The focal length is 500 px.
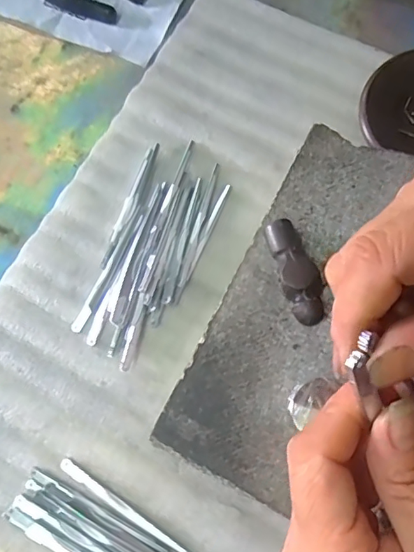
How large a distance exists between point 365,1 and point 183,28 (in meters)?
0.159

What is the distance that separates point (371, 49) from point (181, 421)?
0.339m

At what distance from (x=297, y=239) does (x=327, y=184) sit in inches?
2.00

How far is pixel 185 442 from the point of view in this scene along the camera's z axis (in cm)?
28.3

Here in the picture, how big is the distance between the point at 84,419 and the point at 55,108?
254 mm

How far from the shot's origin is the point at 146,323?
1.171ft

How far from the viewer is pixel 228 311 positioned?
11.97 inches

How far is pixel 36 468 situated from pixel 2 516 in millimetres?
35

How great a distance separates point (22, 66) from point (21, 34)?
0.105ft

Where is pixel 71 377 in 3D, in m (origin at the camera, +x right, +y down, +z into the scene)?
(-0.095, 0.071, 0.353)

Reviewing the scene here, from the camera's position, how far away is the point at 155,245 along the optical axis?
36.8 cm

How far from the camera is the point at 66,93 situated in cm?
42.9

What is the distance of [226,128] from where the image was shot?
1.335 feet

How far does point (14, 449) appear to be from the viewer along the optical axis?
1.122 feet

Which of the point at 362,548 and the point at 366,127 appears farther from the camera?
the point at 366,127

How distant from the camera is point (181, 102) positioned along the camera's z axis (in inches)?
16.41

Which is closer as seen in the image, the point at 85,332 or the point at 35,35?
the point at 85,332

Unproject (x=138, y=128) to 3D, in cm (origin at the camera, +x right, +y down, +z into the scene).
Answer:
(-5.5, -11.9, 41.0)

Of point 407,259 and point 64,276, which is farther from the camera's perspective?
point 64,276

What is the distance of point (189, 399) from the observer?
28.9 cm

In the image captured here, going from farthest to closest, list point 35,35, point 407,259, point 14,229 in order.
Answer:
point 35,35 → point 14,229 → point 407,259

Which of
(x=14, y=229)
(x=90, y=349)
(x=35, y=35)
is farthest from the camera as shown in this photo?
(x=35, y=35)

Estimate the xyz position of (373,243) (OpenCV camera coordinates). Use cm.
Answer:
(5.1, -1.0, 15.3)
